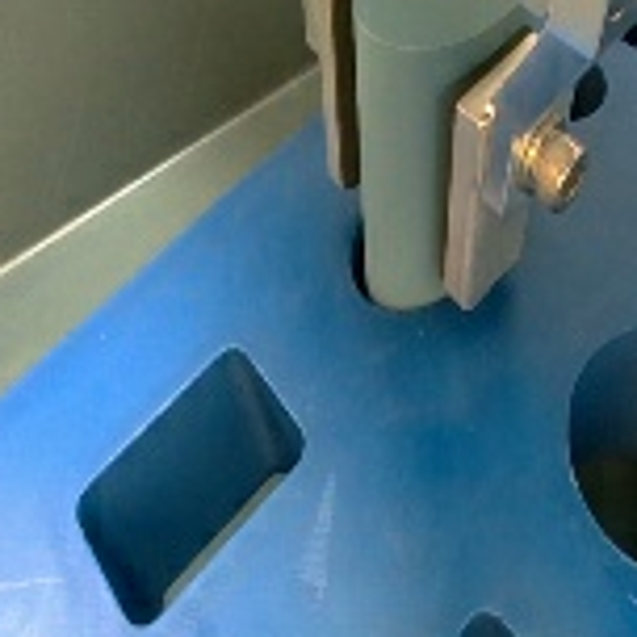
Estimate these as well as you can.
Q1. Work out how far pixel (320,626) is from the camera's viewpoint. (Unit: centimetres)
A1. ~11.9 cm

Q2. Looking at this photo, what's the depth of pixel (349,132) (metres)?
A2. ~0.140 m

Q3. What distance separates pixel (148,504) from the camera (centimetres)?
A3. ~15.2 cm

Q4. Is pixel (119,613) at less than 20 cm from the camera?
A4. Yes

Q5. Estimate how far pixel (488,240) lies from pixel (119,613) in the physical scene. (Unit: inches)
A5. ~3.5 in

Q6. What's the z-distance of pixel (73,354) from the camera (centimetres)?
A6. ~15.7 cm

